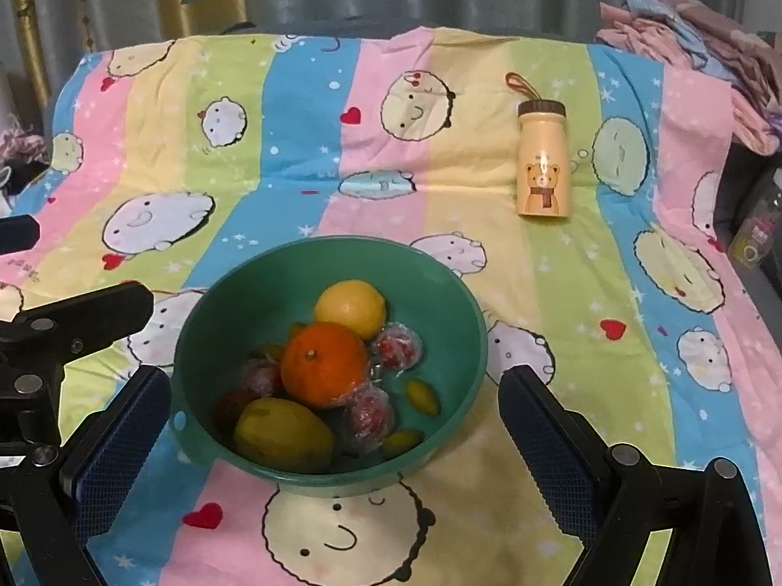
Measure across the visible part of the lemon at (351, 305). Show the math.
Actual size: about 5.7 cm
Edges: (320, 294), (386, 319)
Size in the image = sqrt((386 - 320)^2 + (319 - 294)^2) = 71 px
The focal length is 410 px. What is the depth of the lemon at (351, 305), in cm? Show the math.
Depth = focal length * actual size / size in the image = 410 * 5.7 / 71 = 32.9 cm
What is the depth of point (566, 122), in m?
0.45
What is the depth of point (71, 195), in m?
0.59
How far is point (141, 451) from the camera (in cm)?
8.7
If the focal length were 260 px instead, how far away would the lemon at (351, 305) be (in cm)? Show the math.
Depth = focal length * actual size / size in the image = 260 * 5.7 / 71 = 20.9 cm
